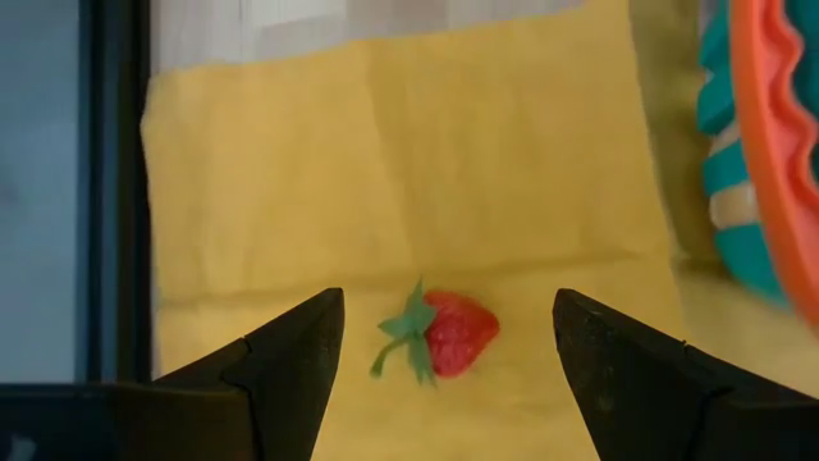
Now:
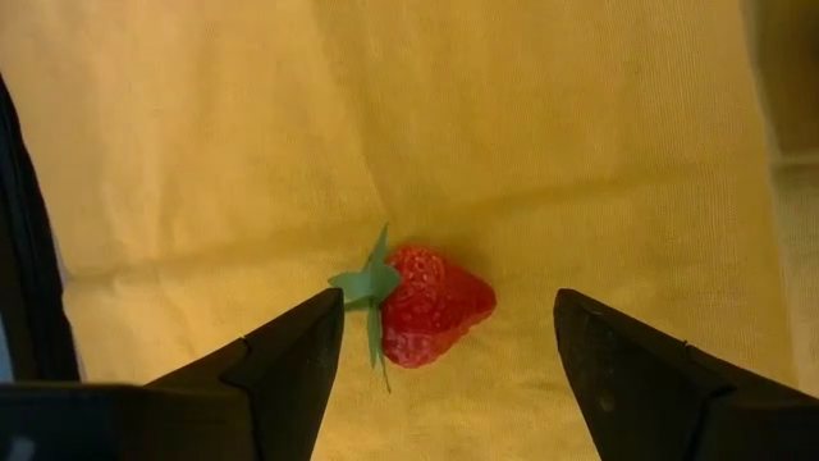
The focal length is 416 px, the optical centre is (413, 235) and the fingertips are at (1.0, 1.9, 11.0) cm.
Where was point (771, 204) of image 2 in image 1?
[672, 283]
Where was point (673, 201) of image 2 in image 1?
[615, 276]
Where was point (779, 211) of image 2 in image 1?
[677, 289]
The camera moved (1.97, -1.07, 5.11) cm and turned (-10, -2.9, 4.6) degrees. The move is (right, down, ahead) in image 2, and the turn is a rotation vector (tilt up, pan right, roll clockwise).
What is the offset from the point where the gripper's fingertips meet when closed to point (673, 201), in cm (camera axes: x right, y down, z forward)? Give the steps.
Same point in image 1: (615, 276)
Lens distortion: small
Without the rotation = (615, 276) rotated by (10, 2.9, -4.6) degrees = (642, 186)
Disparity in x = 642 - 673 = -31 px
Pixels from centre = 642 - 413 = 229 px
Depth = (focal length · move right - pixels from centre · move ahead) / disparity = (416 · 1.97 - 229 · 5.11) / (-31) = (819.52 - 1170.19) / (-31) = -350.67 / (-31) = 11.3 cm
Right of the camera = (x - centre x) · depth / focal length = (673 - 413) · 11.3 / 416 = 7.1 cm
Down from the camera = (y - centre y) · depth / focal length = (201 - 235) · 11.3 / 416 = -0.9 cm
From the fingertips = (right, down, depth) - fingertips = (7.1, -0.9, 11.3) - (1.0, 1.9, 11.0) = (6.1, -2.8, 0.3) cm
Would closing now pinch that exact spot? no
